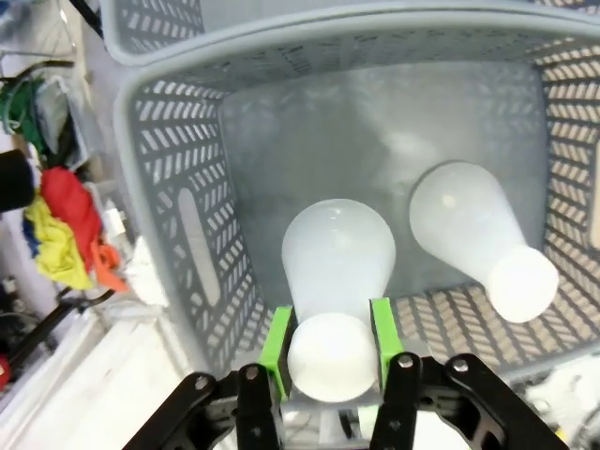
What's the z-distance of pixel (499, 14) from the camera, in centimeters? Approximately 11.4 cm.
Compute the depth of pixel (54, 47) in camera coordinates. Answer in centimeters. The depth is 105.7 cm.
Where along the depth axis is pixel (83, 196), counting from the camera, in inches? The depth is 42.5 in.
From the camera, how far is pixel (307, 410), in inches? Its depth is about 8.1 in.
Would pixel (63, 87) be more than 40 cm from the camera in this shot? Yep
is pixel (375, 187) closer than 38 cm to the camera Yep
